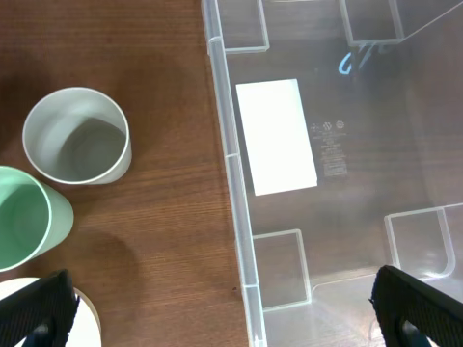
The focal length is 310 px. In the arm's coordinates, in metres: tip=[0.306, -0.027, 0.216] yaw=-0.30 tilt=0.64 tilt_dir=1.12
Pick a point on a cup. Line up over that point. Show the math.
Cup: at (75, 128)
Spot straight below the gripper: (200, 247)
Gap right in the image ~ -0.121 m
Gap up in the image ~ 0.111 m
Image right, in the arm's axes = (cos(yaw), sin(yaw)) = (cos(-0.30), sin(-0.30)) = (0.955, -0.296)
Image up, in the arm's axes = (-sin(yaw), cos(yaw)) = (0.296, 0.955)
Move = gap right * image right + gap up * image up = -0.121 * (0.955, -0.296) + 0.111 * (0.296, 0.955) = (-0.083, 0.142) m
Goal = tip + move = (0.306, -0.027) + (-0.083, 0.142) = (0.223, 0.115) m
Length of the move = sqrt((-0.083)**2 + 0.142**2) = 0.164 m
Lined up to begin with (within 0.02 m)? 0.164 >= 0.02, so no
